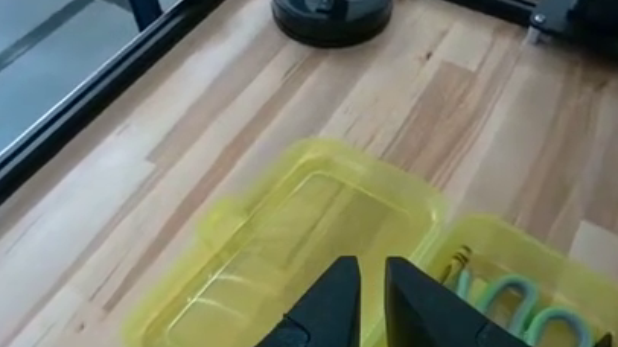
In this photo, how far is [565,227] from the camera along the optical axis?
14.58 inches

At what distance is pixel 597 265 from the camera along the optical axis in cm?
35.1

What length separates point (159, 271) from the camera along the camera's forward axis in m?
0.364

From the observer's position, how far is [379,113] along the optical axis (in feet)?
1.465

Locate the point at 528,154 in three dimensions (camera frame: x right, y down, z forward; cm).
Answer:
(18.8, -1.6, 41.3)

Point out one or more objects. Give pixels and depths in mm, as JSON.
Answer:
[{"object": "green-handled scissors", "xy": [527, 315], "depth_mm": 325}]

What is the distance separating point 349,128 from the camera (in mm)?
437

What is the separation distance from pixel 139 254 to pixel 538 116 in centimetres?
35.8

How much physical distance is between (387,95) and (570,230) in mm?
195

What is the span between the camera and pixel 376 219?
0.382 m

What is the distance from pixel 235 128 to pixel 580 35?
0.339m

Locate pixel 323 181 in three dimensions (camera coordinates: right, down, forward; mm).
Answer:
(12, 7, 405)

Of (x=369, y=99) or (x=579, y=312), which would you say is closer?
(x=579, y=312)

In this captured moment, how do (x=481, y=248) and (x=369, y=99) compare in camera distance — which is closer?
(x=481, y=248)

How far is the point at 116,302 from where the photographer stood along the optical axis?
35.2cm

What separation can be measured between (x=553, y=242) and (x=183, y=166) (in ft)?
0.992

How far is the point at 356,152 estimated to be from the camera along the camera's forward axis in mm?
419

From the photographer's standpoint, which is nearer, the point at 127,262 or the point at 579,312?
the point at 579,312
